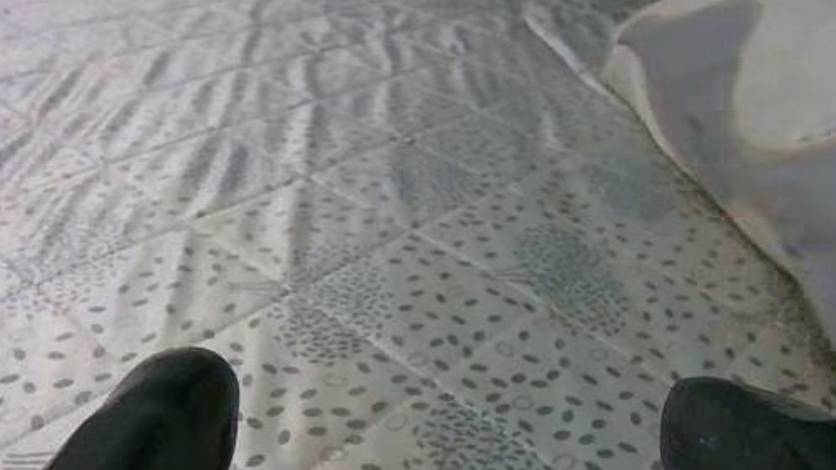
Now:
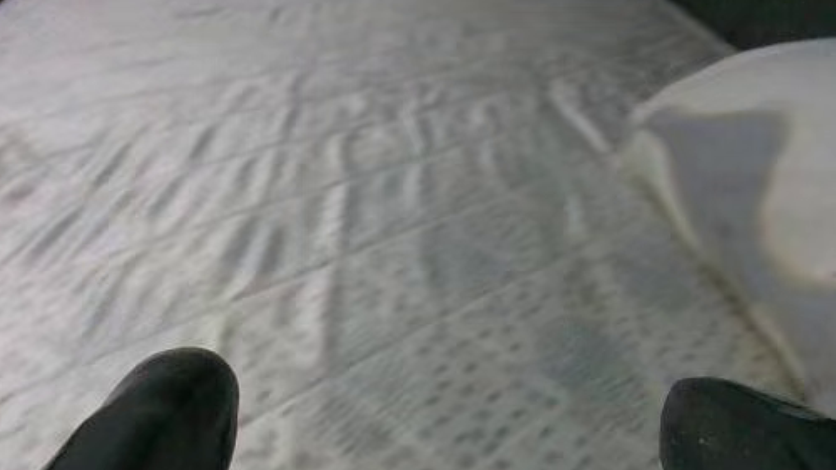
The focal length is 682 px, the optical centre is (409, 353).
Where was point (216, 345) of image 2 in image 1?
[178, 262]
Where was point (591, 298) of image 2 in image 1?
[567, 208]
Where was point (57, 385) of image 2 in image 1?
[9, 305]
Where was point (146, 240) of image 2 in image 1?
[100, 162]
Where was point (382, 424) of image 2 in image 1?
[353, 332]
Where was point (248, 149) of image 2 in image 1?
[206, 73]
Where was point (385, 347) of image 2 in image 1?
[355, 259]
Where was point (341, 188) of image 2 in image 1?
[306, 108]
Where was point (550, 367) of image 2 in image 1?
[527, 274]
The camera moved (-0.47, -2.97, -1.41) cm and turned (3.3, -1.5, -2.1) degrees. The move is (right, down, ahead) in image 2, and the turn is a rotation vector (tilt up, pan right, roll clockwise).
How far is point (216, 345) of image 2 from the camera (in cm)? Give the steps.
In image 1: (178, 262)
Lens distortion: small
Corrected for the turn = (178, 262) rotated by (-3.3, 1.5, 2.1) degrees = (202, 294)
Disparity in y = 294 - 345 = -51 px
Pixels from centre = 294 - 353 = -59 px
Depth = (focal length * move down - pixels from centre * move ahead) / disparity = (682 * (-2.97) - (-59) * (-1.41)) / (-51) = (-2025.54 - 83.19) / (-51) = -2108.73 / (-51) = 41.3 cm
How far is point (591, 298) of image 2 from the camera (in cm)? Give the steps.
In image 1: (567, 208)
Lens distortion: small
Corrected for the turn = (567, 208) rotated by (-3.3, 1.5, 2.1) degrees = (589, 254)
Disparity in y = 254 - 298 = -44 px
Pixels from centre = 254 - 353 = -99 px
Depth = (focal length * move down - pixels from centre * move ahead) / disparity = (682 * (-2.97) - (-99) * (-1.41)) / (-44) = (-2025.54 - 139.59) / (-44) = -2165.13 / (-44) = 49.2 cm
